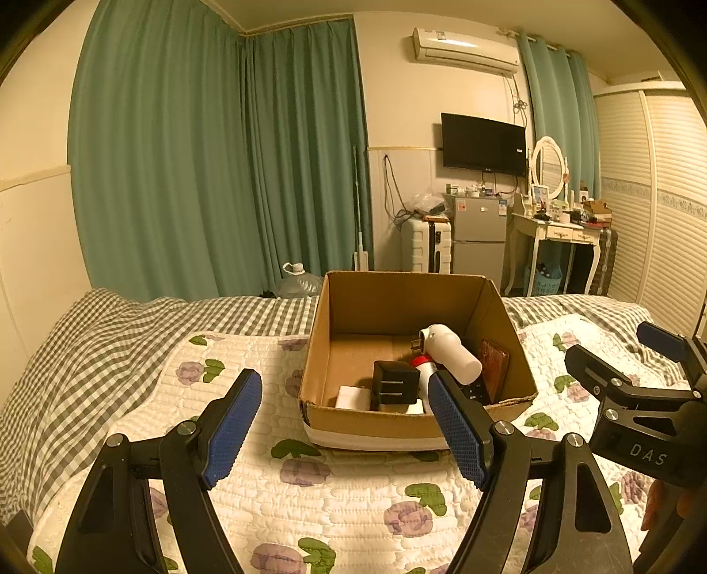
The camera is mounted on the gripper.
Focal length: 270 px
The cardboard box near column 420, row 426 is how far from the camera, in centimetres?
The depth is 20.8 centimetres.
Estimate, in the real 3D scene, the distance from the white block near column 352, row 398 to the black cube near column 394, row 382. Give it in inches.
Around 2.3 inches, point to point.
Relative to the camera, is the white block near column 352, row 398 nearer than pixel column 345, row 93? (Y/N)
Y
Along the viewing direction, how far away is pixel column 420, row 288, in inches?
Somewhere near 13.9 inches.
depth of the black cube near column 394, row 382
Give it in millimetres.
Maybe 269 millimetres.
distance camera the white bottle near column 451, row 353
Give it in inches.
Estimated at 11.6 inches.
